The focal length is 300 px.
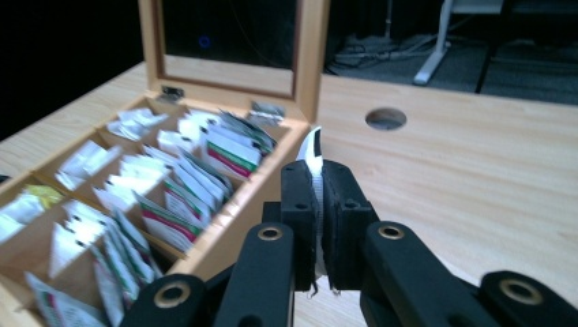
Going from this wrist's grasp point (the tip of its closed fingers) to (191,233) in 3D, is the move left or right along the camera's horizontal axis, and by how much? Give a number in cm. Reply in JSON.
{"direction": "left", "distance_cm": 7.3}

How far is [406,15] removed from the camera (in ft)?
6.132

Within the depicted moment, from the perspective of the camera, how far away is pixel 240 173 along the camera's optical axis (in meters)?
0.236

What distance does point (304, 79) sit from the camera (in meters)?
0.259

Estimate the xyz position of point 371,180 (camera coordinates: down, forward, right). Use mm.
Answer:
(18, 308, 86)

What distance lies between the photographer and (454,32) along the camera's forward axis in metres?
1.784

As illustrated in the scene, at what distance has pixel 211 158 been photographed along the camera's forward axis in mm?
256

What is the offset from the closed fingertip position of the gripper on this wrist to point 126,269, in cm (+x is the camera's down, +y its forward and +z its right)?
(5.4, 5.5, -10.1)

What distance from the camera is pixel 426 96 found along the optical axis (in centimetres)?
40.4

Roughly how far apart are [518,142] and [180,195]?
1.139 feet

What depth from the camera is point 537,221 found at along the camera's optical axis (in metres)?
0.249

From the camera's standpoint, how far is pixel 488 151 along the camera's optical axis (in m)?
0.314

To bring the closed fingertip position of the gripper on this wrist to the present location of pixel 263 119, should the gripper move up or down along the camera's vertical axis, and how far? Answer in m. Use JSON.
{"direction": "up", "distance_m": 0.049}

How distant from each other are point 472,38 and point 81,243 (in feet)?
7.066

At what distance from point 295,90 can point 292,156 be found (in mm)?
61

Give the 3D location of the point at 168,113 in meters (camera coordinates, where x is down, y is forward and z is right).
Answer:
(-0.058, 0.347, -0.141)

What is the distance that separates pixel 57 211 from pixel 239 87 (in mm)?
190

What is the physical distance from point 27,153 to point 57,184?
27.8cm

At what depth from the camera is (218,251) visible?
0.196m

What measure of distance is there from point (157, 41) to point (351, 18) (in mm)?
1973

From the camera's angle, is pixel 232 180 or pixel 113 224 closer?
pixel 113 224

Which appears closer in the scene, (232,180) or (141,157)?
(232,180)

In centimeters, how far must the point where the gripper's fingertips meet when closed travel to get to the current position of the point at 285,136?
14.7

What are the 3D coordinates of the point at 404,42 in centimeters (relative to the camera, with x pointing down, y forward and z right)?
(-79.0, 193.3, 75.8)

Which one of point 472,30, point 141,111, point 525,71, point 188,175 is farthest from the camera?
point 472,30

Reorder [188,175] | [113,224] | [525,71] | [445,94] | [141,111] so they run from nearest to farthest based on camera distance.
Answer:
[113,224]
[188,175]
[141,111]
[445,94]
[525,71]

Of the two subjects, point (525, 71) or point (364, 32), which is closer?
point (525, 71)
